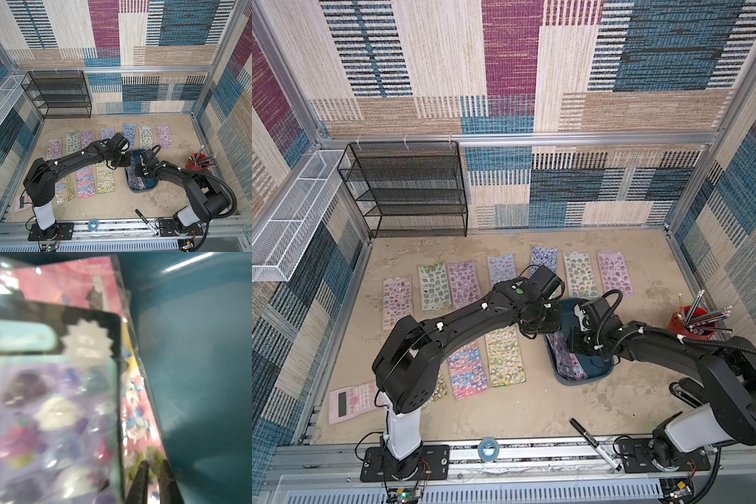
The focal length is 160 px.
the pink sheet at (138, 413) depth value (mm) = 100
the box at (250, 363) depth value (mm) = 68
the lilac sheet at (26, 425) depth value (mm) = 78
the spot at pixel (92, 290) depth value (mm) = 88
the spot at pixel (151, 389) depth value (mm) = 103
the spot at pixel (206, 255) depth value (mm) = 74
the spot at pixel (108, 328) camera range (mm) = 92
